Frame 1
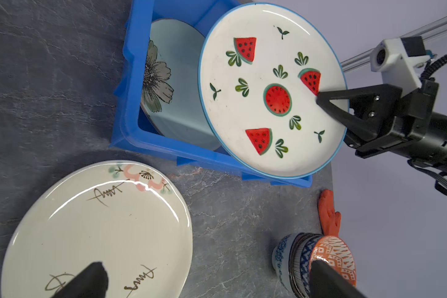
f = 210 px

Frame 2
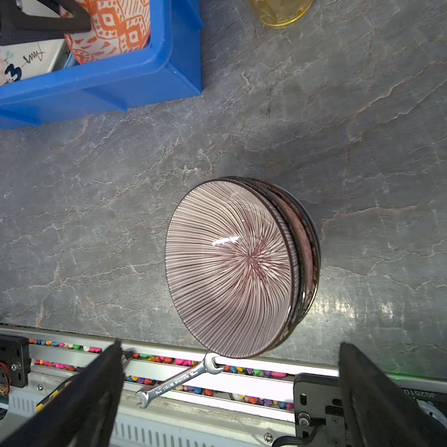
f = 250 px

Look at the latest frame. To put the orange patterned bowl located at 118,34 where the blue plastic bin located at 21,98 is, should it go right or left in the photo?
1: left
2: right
1: left
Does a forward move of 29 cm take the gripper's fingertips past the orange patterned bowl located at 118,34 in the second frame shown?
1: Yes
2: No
1: Yes
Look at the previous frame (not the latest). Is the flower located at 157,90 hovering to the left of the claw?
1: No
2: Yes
2: Yes
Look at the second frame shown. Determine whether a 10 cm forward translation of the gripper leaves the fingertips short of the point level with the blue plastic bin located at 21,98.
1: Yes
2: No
1: Yes
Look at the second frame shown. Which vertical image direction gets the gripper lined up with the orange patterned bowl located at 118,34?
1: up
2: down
1: up
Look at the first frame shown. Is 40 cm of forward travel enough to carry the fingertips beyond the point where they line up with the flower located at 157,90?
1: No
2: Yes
2: Yes
